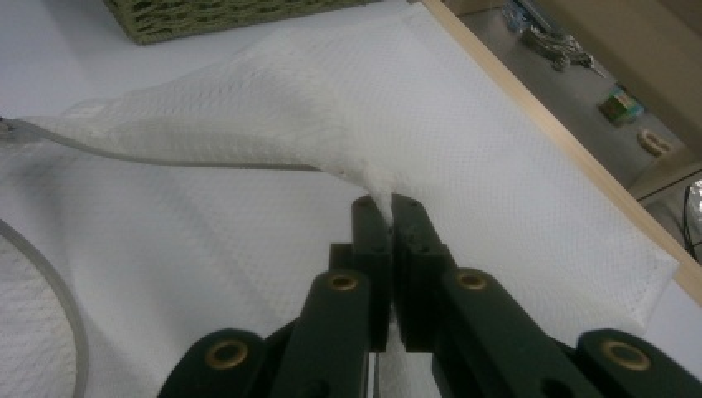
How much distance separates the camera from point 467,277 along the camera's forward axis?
0.070 meters

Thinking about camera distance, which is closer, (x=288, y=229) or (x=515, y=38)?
(x=288, y=229)

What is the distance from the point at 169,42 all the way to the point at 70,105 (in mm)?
90

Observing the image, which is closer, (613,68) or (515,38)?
(613,68)

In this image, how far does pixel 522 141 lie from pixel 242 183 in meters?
0.279

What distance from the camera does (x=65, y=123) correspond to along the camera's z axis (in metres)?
0.213

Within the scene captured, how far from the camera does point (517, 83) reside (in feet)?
1.388

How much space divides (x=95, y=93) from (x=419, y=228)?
10.31 inches

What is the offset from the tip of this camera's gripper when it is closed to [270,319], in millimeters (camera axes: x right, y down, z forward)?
(-55, 64, 97)

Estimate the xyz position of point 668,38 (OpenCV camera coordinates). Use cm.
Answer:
(109.2, -54.8, 123.1)

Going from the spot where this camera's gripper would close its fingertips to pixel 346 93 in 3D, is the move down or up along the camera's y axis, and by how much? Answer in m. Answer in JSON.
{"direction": "up", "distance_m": 0.099}

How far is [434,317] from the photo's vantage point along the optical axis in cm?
7.4

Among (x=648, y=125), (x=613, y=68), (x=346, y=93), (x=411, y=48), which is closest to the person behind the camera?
(x=346, y=93)

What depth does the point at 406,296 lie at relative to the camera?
7.7 centimetres

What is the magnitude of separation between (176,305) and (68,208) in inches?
3.35

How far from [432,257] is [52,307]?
20.5cm

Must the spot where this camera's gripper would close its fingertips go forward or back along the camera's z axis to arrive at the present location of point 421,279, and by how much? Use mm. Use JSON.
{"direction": "back", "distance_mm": 37}

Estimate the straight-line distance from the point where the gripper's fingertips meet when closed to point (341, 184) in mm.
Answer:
162

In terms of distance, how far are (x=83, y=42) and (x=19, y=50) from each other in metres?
0.037

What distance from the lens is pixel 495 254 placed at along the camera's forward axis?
28.8cm

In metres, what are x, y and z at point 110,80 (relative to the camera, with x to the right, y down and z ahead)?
(-0.171, -0.084, 0.254)

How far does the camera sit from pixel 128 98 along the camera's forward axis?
240 mm

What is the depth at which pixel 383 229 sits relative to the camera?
8.9cm

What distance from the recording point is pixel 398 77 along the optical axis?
351 millimetres

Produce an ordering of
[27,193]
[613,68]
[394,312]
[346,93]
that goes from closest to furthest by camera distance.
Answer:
[394,312] < [27,193] < [346,93] < [613,68]

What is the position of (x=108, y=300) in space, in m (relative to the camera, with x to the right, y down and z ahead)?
(-0.129, 0.055, 0.191)

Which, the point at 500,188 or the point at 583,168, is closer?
the point at 500,188
